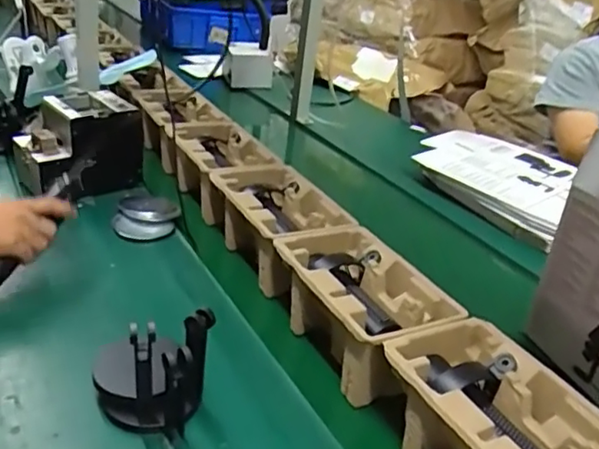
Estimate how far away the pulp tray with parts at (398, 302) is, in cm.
74.1
